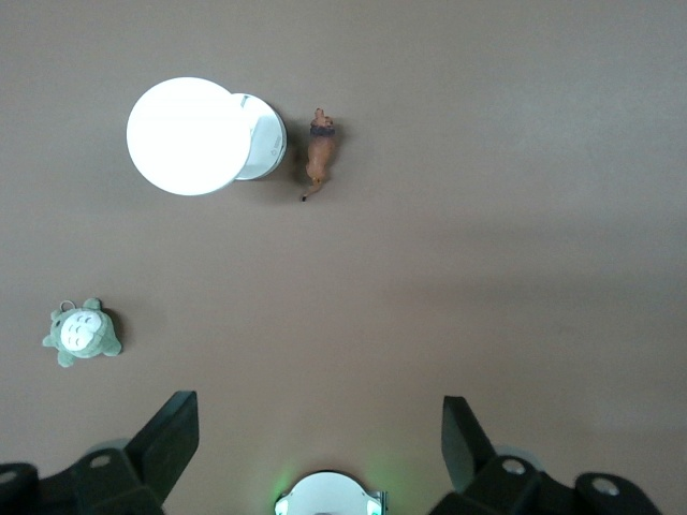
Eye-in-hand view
[request] From the jaws, how far left or right is the white round-headed desk lamp at [183, 136]?
[reply] Left by 14.7 centimeters
[request] How much up or down, in end-effector terms, separates the jaws' aim from the white round-headed desk lamp at [183, 136]?
[reply] Up by 16.1 centimeters
